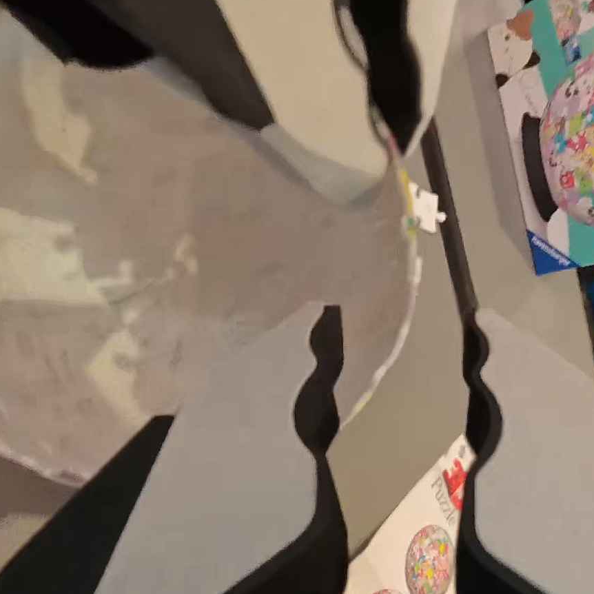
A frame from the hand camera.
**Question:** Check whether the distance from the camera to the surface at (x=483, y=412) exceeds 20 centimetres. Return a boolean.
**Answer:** False

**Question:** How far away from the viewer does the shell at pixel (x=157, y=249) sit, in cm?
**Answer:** 19.4 centimetres

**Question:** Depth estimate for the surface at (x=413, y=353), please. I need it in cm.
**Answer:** 32.4 centimetres

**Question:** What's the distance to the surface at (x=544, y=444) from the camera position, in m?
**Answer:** 0.079 metres

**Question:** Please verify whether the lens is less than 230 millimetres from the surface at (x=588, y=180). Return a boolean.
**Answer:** False

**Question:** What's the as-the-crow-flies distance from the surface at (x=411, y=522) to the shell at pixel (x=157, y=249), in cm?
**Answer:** 20.9 centimetres

